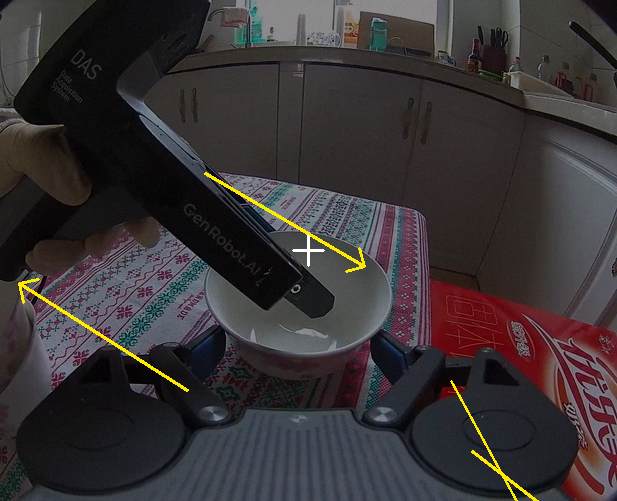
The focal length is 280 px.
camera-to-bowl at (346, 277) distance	18.5 centimetres
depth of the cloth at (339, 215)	36.8 centimetres
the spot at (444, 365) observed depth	9.0 centimetres
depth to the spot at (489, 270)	88.9 centimetres
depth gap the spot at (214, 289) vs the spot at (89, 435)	11.2 centimetres
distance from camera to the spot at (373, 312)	15.7 centimetres
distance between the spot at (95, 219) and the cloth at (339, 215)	30.6 centimetres
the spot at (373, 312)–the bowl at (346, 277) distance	3.5 centimetres
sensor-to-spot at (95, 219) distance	9.9 centimetres
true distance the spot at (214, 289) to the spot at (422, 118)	89.1 centimetres
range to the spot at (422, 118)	76.3 centimetres
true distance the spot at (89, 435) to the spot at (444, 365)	10.8 centimetres
